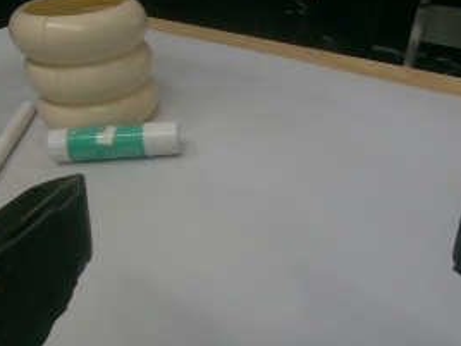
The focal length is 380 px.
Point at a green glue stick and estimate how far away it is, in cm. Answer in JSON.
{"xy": [148, 138], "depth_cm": 27.8}
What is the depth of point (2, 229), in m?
0.062
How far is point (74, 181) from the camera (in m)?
0.081
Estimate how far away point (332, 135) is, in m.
0.311
